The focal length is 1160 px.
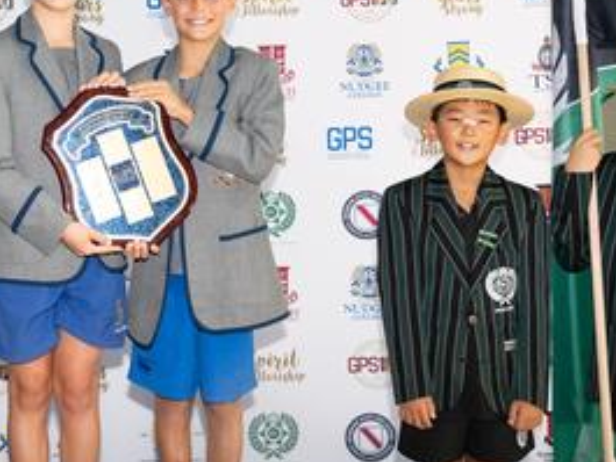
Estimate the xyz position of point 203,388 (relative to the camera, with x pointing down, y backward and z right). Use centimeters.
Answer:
(35, -256, -23)

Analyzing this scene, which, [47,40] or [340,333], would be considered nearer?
[47,40]

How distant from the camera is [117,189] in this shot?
239 centimetres

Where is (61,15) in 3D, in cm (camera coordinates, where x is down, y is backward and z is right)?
(-46, -243, -52)

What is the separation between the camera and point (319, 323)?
3692mm

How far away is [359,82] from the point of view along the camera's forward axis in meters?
3.66

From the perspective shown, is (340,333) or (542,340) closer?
(542,340)

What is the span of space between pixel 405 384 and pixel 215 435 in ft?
1.59

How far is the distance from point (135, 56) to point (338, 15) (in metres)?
0.64

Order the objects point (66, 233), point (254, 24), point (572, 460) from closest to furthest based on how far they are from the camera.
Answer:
point (66, 233) < point (572, 460) < point (254, 24)

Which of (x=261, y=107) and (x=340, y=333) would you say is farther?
(x=340, y=333)

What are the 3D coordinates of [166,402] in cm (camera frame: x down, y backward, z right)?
(38, -256, -31)

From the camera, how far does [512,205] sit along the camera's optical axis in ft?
9.34

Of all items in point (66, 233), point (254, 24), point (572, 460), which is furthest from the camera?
point (254, 24)

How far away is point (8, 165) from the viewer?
232 cm

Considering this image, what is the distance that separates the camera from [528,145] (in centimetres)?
374

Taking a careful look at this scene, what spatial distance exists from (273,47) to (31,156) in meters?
1.39

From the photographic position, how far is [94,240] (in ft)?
7.52

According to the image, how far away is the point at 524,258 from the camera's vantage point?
9.28ft

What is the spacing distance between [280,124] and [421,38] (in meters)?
1.27

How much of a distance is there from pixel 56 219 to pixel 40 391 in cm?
40

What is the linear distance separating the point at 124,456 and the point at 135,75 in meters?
1.48

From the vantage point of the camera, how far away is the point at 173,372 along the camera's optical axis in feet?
8.31
